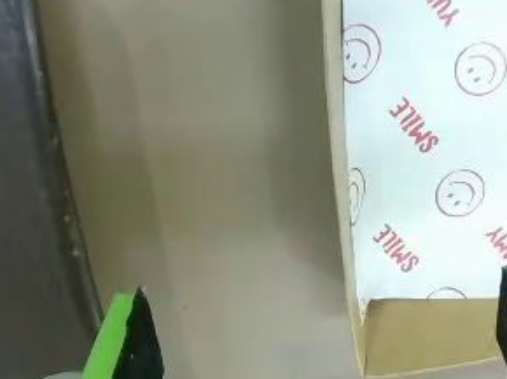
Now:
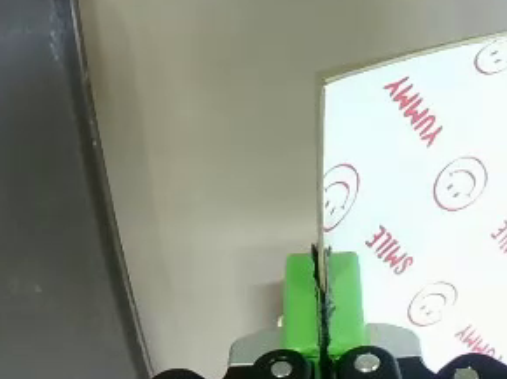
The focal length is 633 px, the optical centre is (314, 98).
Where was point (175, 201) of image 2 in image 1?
[211, 316]
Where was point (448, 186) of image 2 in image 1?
moved
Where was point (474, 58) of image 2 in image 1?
moved
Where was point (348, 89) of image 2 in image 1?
moved
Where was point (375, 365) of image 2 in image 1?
on the gripper
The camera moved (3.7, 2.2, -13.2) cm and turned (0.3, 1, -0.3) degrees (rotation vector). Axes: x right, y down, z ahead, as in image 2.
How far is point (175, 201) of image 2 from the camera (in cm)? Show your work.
Same point in image 1: (211, 316)
Lens distortion: too large to triangulate
Estimated depth ~ 34.9 cm
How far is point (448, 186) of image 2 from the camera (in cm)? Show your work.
Same point in image 1: it moved, so can't triangulate
Estimated depth ~ 16.9 cm
